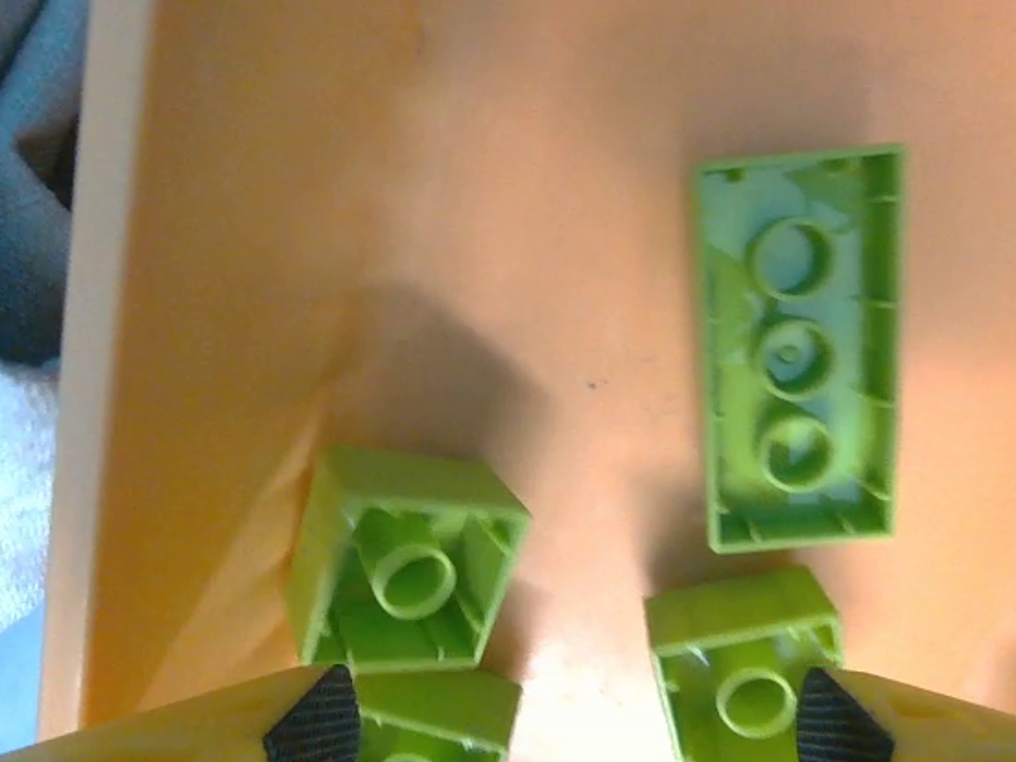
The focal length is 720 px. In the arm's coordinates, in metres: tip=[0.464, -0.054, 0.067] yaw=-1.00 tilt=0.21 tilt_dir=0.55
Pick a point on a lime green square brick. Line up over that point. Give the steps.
Lime green square brick: pixel (434, 742)
Spot straight below the gripper: (578, 549)
Gap right in the image ≈ -0.027 m
Gap up in the image ≈ -0.030 m
Image right, in the arm's axes = (cos(yaw), sin(yaw)) = (cos(-1.00), sin(-1.00)) = (0.540, -0.841)
Image up, in the arm's axes = (-sin(yaw), cos(yaw)) = (0.841, 0.540)
Move = gap right · image right + gap up · image up = -0.027 · (0.540, -0.841) + (-0.030) · (0.841, 0.540) = (-0.040, 0.007) m
New position = tip + move = (0.464, -0.054) + (-0.040, 0.007) = (0.424, -0.047) m
Distance to move = √((-0.040)² + 0.007²) = 0.041 m
Lined up before moving (within 0.02 m)? 0.041 ≥ 0.02, so no
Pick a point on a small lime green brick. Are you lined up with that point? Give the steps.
Small lime green brick: pixel (734, 644)
Spot straight below the gripper: (578, 549)
Gap right in the image ≈ 0.027 m
Gap up in the image ≈ -0.010 m
Image right, in the arm's axes = (cos(yaw), sin(yaw)) = (cos(-1.00), sin(-1.00)) = (0.540, -0.841)
Image up, in the arm's axes = (-sin(yaw), cos(yaw)) = (0.841, 0.540)
Move = gap right · image right + gap up · image up = 0.027 · (0.540, -0.841) + (-0.010) · (0.841, 0.540) = (0.006, -0.028) m
New position = tip + move = (0.464, -0.054) + (0.006, -0.028) = (0.470, -0.082) m
Distance to move = √(0.006² + (-0.028)²) = 0.029 m
Lined up (within 0.02 m)? 0.029 ≥ 0.02, so no
